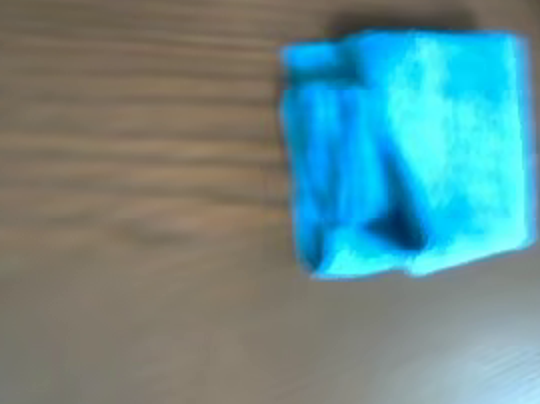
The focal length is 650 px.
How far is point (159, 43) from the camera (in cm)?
28.3
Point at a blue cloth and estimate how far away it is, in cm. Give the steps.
Location: (405, 101)
Edges: (403, 33), (414, 275)
Span in the image = sqrt((414 - 403)**2 + (275 - 33)**2) = 242 px
Actual span ~ 12.1 cm
Depth = focal length * actual span / span in the image = 650 * 12.1 / 242 = 32.5 cm
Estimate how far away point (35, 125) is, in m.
0.251
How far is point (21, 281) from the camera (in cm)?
24.6
